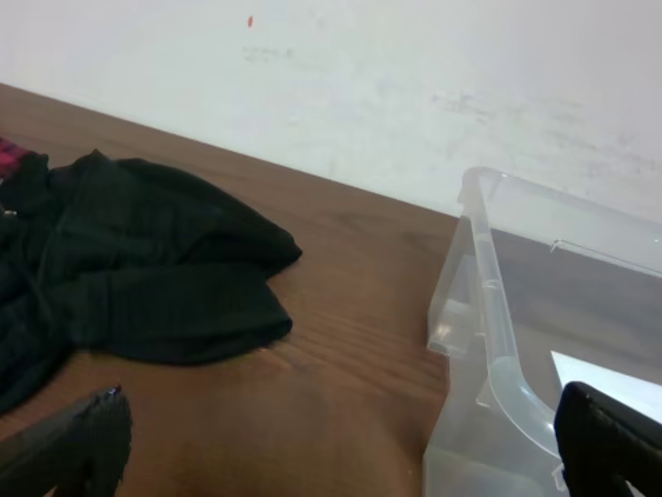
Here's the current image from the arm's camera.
Q1. Would the black garment seen at [112, 260] remain out ahead of the end effector after it moves 280 mm forward? (yes/no)
A1. no

Q2. Quick one: lateral offset from the jaws to the black garment seen at [112, 260], in millimetres? Roughly is fine. Answer in a sentence.
A2. The side offset from the fingertips to the black garment seen at [112, 260] works out to 140 mm left.

Q3. How far away from the fingertips is the container seen at [586, 296], in millimetres? Roughly is fine. Answer in a sentence.
A3. The Euclidean distance from the gripper fingertips to the container seen at [586, 296] is 376 mm.

